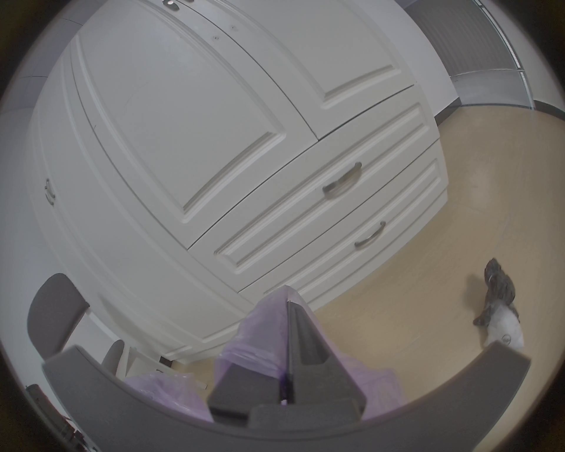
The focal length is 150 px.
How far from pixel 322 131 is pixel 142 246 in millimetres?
530

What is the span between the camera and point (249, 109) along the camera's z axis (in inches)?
9.85

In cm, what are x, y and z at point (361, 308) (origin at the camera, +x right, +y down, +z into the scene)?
(24.2, 25.1, 40.0)

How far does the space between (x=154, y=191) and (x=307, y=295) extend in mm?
502

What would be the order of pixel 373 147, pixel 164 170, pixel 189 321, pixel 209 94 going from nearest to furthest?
pixel 209 94 < pixel 164 170 < pixel 373 147 < pixel 189 321

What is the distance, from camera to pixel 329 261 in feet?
1.323

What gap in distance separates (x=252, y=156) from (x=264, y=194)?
0.082 metres

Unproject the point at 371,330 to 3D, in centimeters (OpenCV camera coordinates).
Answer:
(24.5, 28.4, 33.1)

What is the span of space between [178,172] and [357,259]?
1.691ft

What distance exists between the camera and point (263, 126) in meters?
0.267

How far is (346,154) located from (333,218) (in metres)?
0.150

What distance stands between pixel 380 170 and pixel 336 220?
6.71 inches

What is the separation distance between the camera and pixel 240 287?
0.401 meters

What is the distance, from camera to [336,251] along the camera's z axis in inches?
15.65

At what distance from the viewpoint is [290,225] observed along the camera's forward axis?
35.1 cm

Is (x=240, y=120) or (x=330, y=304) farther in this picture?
(x=330, y=304)

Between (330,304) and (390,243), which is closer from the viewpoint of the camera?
(390,243)

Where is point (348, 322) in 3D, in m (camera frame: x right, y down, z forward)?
(0.201, 0.290, 0.392)

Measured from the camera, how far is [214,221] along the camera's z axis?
1.061 feet

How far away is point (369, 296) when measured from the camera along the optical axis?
0.413 meters

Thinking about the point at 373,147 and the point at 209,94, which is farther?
the point at 373,147

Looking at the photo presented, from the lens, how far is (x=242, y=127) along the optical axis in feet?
0.860

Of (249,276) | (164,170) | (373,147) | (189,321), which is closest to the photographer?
(164,170)
